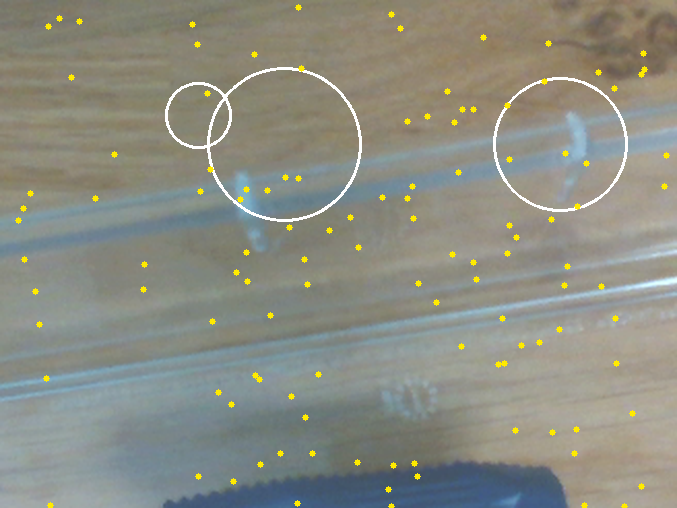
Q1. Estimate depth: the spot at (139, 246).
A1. 22.5 cm

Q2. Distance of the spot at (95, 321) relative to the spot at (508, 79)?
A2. 8.5 cm

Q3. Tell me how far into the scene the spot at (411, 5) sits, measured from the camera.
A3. 22.9 cm

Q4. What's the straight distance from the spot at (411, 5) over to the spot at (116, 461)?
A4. 9.7 cm

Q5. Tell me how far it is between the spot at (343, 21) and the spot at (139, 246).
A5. 5.5 cm

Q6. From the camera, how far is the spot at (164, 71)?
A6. 22.8 cm

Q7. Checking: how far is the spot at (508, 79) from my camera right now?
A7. 22.8 cm

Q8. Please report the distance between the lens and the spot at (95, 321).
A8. 22.3 cm

